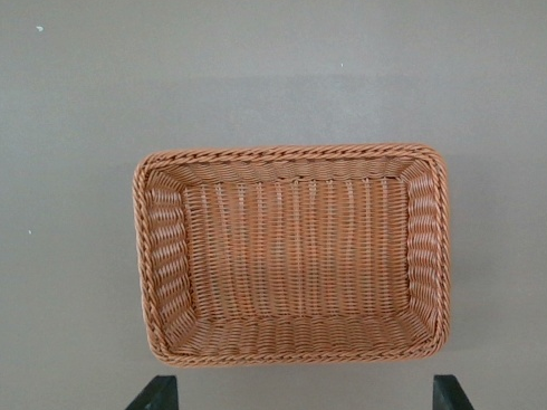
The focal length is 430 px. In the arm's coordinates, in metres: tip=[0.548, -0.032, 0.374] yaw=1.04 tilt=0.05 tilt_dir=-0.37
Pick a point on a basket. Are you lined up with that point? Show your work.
Basket: at (284, 253)
Spot straight below the gripper: (323, 232)
Gap right in the image: about -0.049 m
Gap up in the image: about -0.024 m
Image right, in the arm's axes = (cos(yaw), sin(yaw)) = (cos(1.04), sin(1.04)) = (0.506, 0.862)
Image up, in the arm's axes = (-sin(yaw), cos(yaw)) = (-0.862, 0.506)
Move = gap right * image right + gap up * image up = -0.049 * (0.506, 0.862) + (-0.024) * (-0.862, 0.506) = (-0.004, -0.054) m
New position = tip + move = (0.548, -0.032) + (-0.004, -0.054) = (0.544, -0.086) m
Distance to move = sqrt((-0.004)^2 + (-0.054)^2) = 0.054 m
Lined up (within 0.02 m)? 0.054 >= 0.02, so no
